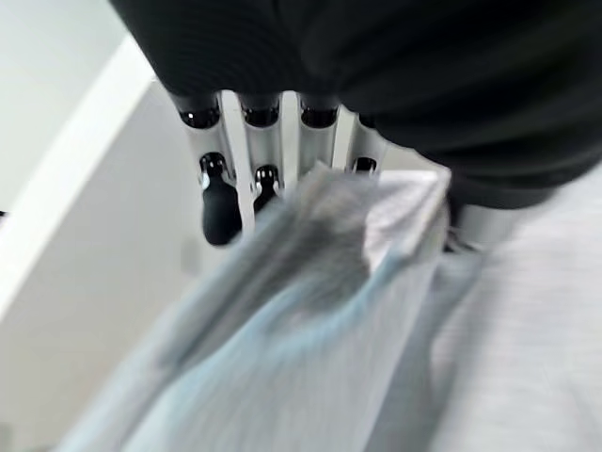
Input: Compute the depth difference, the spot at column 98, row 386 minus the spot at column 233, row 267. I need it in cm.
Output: around 8.4 centimeters
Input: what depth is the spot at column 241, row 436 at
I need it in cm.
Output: around 6.1 centimeters
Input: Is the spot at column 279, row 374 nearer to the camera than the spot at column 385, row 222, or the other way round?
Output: the spot at column 279, row 374
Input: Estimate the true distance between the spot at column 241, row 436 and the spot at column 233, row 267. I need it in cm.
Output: around 3.8 centimeters
